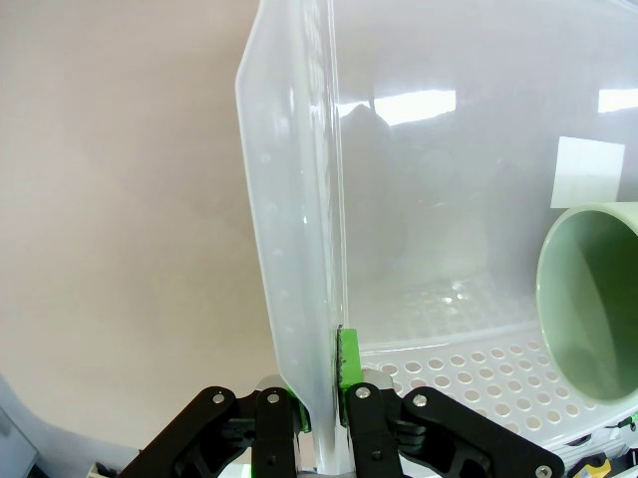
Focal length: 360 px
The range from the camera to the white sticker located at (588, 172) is 16.1 cm.
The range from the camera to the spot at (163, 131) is 16.2 cm.
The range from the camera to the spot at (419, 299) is 20.2 cm.
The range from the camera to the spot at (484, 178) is 16.7 cm.
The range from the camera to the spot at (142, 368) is 24.4 cm.
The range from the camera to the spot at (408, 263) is 19.0 cm.
